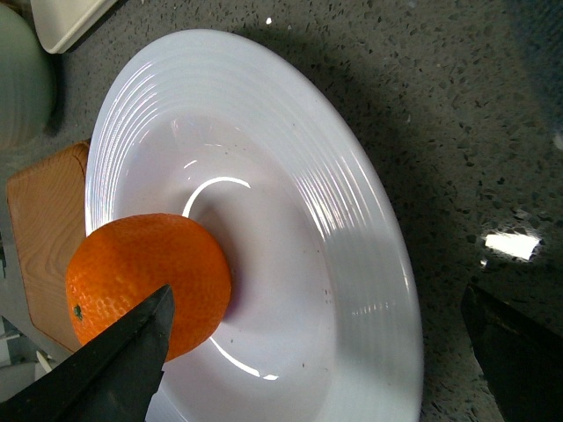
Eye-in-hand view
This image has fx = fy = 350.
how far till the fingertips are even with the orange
about 37 mm
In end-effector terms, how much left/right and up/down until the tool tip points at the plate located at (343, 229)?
right by 11 mm and up by 14 mm
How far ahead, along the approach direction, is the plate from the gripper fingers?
about 13 mm
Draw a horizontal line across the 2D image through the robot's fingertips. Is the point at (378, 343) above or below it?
below
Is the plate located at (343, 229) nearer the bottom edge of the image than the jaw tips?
no
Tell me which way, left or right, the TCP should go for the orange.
left
